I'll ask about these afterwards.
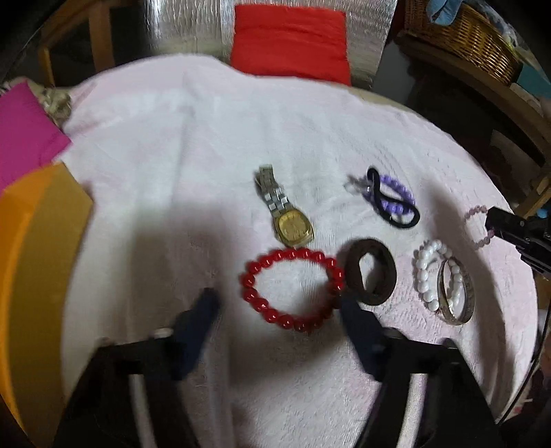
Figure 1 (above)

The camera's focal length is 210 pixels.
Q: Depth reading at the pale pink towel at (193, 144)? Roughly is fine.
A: Approx. 8 in.
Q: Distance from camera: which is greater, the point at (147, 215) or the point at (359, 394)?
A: The point at (147, 215).
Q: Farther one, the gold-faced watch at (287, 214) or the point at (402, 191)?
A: The point at (402, 191).
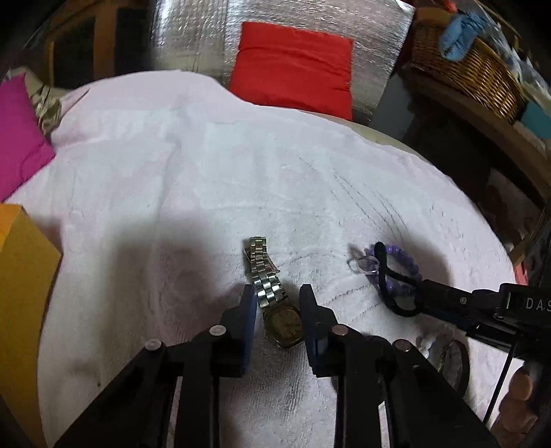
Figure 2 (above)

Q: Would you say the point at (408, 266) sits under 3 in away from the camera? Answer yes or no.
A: No.
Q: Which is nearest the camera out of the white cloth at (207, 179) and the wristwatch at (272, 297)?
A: The wristwatch.
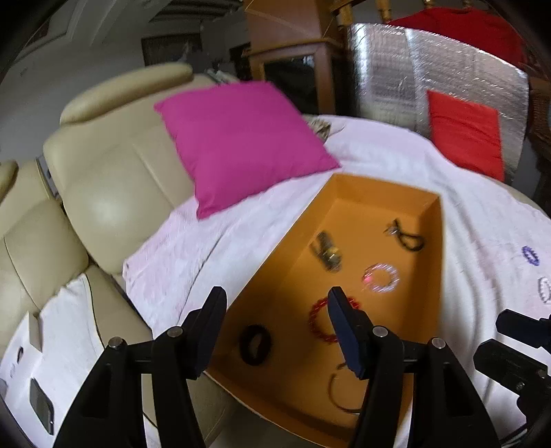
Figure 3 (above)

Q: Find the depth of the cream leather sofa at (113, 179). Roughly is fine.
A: Approx. 15 in.
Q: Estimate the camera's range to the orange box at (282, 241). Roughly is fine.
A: Approx. 10 in.
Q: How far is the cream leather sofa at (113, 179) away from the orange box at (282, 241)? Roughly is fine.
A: Approx. 17 in.
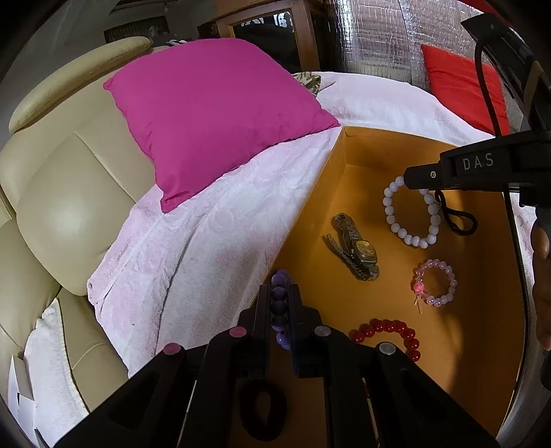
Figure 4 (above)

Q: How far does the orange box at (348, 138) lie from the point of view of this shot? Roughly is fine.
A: Approx. 9 in.
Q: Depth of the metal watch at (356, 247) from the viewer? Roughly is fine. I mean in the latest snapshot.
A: Approx. 7 in.
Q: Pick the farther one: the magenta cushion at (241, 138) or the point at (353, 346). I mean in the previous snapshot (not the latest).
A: The magenta cushion at (241, 138).
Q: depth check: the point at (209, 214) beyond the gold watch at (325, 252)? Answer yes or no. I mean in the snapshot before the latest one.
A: Yes.
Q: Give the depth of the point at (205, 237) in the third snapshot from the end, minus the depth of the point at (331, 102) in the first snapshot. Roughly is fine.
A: -6 in.
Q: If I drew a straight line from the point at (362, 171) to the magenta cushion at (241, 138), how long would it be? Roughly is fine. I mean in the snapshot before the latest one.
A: Approx. 13 in.
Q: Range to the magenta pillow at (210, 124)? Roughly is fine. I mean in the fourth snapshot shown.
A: Approx. 11 in.
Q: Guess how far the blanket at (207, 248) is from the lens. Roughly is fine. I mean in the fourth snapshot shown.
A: Approx. 9 in.
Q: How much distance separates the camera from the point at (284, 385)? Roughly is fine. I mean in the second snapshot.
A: Approx. 4 in.
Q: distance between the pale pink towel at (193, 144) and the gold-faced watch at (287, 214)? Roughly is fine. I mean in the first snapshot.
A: Approx. 6 in.
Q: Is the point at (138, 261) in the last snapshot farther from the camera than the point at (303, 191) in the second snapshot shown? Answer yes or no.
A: Yes.
